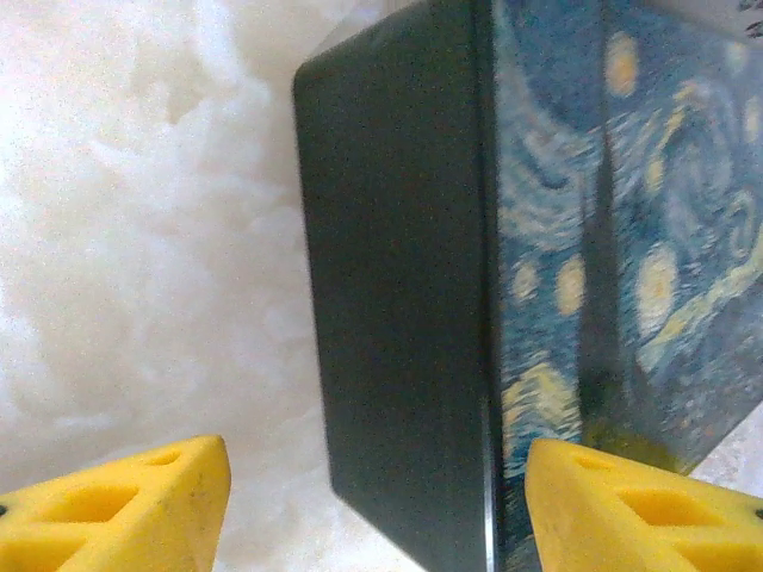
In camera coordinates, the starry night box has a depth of 11 cm.
